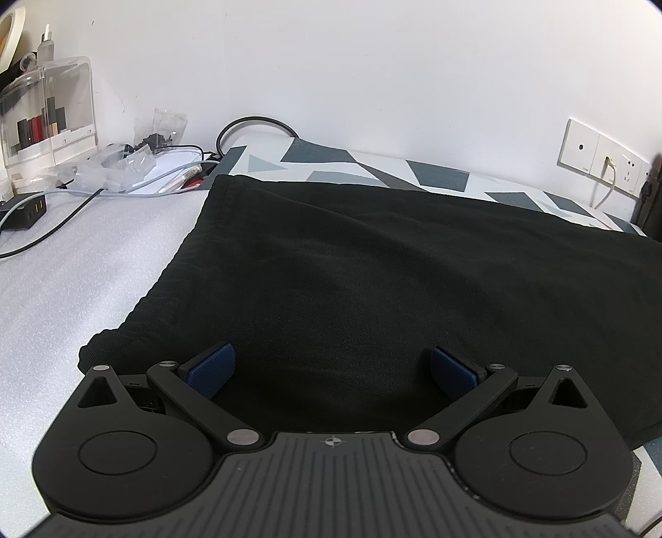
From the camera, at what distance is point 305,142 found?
1.516 ft

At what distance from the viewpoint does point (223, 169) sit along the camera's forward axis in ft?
1.25

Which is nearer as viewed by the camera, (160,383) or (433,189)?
(160,383)

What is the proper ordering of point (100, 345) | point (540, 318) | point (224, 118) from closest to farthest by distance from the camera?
1. point (100, 345)
2. point (540, 318)
3. point (224, 118)

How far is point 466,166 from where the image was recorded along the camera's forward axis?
46.8cm

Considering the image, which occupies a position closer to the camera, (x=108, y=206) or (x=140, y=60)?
(x=108, y=206)

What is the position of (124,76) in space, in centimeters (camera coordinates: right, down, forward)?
(-39.0, -36.4, 38.9)

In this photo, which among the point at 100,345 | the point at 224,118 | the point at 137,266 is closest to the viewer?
the point at 100,345

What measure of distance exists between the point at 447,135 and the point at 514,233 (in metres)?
0.27

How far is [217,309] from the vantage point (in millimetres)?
161

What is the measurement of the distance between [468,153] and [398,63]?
7.49 inches

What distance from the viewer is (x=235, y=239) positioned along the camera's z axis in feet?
0.68

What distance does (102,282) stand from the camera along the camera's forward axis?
18.2cm

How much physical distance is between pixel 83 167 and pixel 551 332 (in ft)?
1.94

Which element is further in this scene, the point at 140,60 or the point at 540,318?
the point at 140,60

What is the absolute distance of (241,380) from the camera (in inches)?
5.09

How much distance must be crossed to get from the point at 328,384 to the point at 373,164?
0.36m

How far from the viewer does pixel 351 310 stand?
0.16m

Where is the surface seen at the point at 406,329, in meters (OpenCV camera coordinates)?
(0.040, 0.032, 0.159)

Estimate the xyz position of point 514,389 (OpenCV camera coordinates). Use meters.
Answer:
(0.059, 0.038, 0.080)

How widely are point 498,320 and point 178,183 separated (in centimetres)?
39.1

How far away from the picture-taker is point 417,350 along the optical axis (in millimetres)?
150

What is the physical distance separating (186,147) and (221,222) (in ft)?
1.07
